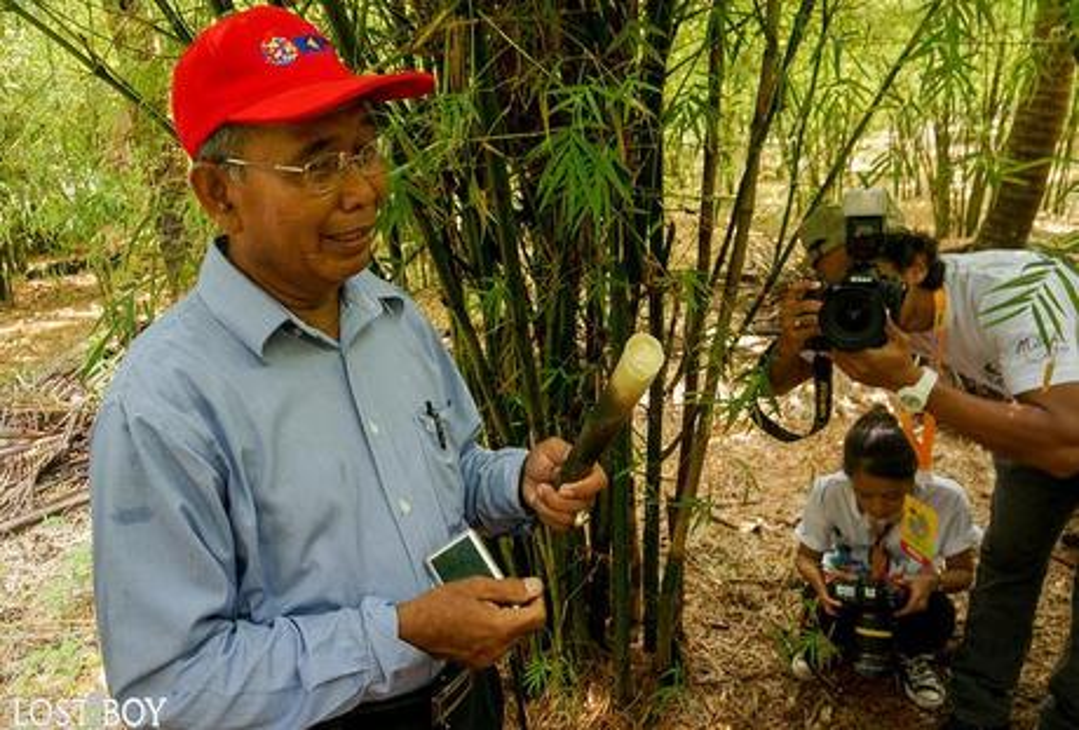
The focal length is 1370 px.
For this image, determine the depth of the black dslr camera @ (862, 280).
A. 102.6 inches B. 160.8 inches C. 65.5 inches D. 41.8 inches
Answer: C
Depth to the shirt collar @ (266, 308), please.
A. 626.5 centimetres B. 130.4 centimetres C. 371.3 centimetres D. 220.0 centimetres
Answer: B
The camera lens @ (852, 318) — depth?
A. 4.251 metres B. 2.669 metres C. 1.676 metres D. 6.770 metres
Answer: C
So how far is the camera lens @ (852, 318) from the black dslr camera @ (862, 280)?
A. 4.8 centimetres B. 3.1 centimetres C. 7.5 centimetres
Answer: A
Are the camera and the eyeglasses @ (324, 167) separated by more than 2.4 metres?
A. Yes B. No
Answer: B
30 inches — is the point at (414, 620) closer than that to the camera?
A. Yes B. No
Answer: B
